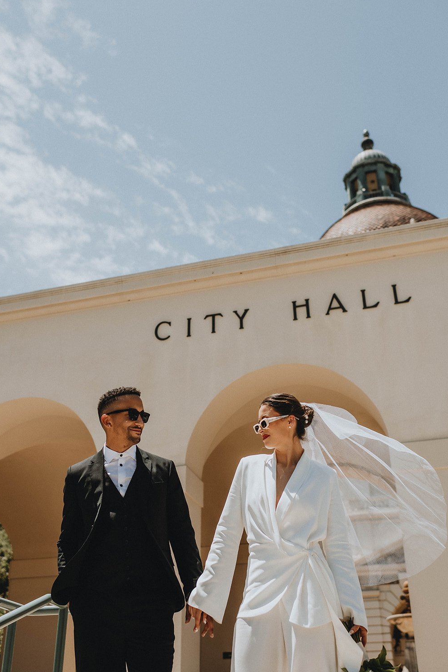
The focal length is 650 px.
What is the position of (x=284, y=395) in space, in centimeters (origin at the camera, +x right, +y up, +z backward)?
(33, -33, -361)

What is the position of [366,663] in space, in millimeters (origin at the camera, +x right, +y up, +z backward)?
(633, -1457, -2896)

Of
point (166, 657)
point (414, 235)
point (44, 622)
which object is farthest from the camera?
point (44, 622)

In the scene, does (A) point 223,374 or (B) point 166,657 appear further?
(A) point 223,374

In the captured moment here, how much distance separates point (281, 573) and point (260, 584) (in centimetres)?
12

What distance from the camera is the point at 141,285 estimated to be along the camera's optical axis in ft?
27.7

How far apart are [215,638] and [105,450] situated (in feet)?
26.7

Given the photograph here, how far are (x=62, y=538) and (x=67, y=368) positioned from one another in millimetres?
5230

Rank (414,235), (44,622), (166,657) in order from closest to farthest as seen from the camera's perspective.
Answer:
(166,657) < (414,235) < (44,622)

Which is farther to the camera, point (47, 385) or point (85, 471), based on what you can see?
point (47, 385)

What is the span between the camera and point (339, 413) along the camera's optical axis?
432cm

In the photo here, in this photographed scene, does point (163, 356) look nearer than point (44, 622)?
Yes

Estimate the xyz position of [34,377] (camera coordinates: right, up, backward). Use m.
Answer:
(-2.48, -0.54, -8.47)

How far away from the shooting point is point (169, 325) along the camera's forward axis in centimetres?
822

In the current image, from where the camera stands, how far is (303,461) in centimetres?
348

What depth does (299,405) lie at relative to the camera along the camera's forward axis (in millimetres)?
3667

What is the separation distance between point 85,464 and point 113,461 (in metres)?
0.15

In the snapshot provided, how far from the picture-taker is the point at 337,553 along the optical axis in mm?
3238

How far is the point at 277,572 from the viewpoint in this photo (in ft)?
10.2

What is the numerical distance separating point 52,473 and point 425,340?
24.9 feet

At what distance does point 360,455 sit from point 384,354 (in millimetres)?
3295

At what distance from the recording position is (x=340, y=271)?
782 centimetres

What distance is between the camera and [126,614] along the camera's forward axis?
300cm
